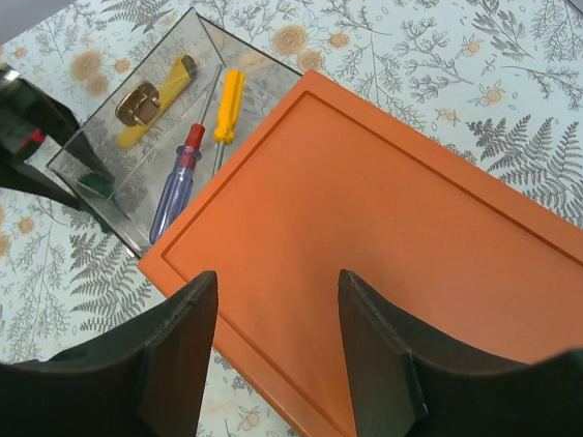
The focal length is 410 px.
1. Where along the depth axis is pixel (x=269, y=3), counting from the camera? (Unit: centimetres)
47.4 cm.
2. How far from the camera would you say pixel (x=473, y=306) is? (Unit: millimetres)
195 mm.
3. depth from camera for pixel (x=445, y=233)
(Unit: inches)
8.2 in.
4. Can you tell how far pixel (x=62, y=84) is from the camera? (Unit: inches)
19.9 in.
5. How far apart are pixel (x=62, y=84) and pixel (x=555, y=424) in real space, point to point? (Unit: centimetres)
59.5 cm.
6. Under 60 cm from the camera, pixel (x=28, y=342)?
Yes.
